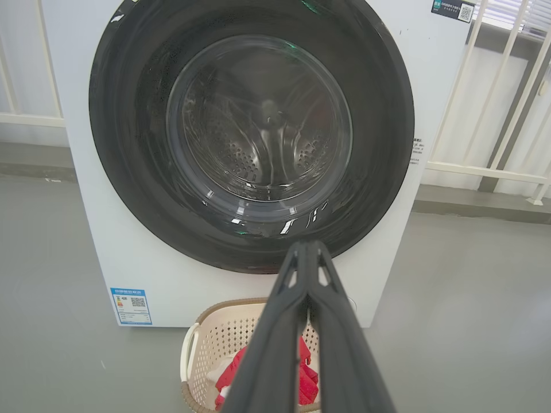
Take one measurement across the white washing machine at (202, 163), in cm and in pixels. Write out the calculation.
Real size ≈ 58.2 cm
Endpoints: (74, 163), (425, 163)
Apparent size = 425 - 74 = 351 px
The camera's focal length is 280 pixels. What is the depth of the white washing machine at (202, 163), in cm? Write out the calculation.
Depth = focal length * real size / apparent size = 280 * 58.2 / 351 = 46.4 cm
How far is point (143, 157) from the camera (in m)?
0.41
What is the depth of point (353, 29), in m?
0.36
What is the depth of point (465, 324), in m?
0.76
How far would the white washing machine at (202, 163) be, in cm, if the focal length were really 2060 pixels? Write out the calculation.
Depth = focal length * real size / apparent size = 2060 * 58.2 / 351 = 341.6 cm
